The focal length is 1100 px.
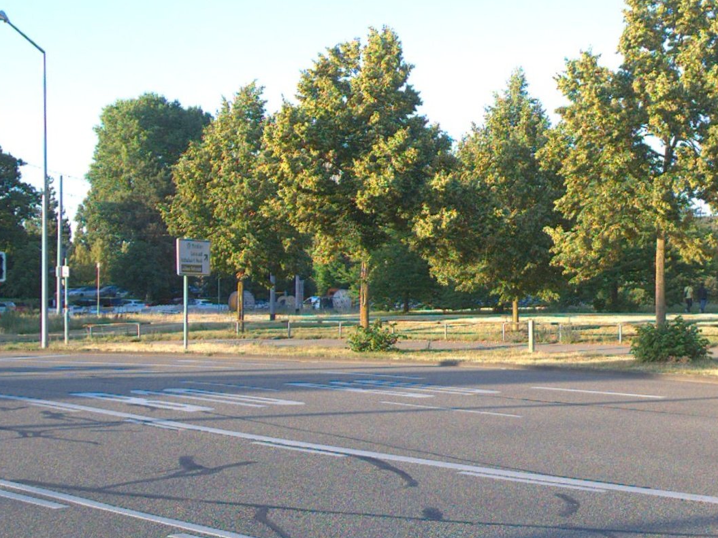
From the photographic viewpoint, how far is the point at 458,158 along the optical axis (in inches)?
1551

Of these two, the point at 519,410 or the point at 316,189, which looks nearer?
the point at 519,410

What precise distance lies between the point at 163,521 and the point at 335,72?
27.1 metres

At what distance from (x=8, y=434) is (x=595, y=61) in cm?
1653

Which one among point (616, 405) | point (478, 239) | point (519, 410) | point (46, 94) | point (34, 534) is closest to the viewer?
point (34, 534)

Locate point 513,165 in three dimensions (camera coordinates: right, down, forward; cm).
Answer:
(543, -348, 3842)

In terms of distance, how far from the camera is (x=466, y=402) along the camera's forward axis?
17295mm

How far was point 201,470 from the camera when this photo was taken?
10.1 meters

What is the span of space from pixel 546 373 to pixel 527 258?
13.2m

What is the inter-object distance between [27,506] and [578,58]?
21.6 m

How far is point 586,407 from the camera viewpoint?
16.4 m

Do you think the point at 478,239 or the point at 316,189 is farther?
the point at 478,239

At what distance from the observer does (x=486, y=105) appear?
40216 millimetres

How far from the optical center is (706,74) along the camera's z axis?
25.9 meters

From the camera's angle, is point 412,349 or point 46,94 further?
point 46,94

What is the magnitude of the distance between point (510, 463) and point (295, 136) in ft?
71.8

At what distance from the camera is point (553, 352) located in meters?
31.1

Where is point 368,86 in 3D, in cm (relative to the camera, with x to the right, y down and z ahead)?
(29, -515, 3266)

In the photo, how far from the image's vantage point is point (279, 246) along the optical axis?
47.6m

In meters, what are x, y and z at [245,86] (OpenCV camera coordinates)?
(-4.71, -7.26, 46.46)

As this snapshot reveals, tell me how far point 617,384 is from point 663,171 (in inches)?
293

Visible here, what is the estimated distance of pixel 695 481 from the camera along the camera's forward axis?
9513 mm

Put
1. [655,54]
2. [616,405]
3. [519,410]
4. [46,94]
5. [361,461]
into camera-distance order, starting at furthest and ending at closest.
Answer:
[46,94] > [655,54] > [616,405] > [519,410] > [361,461]
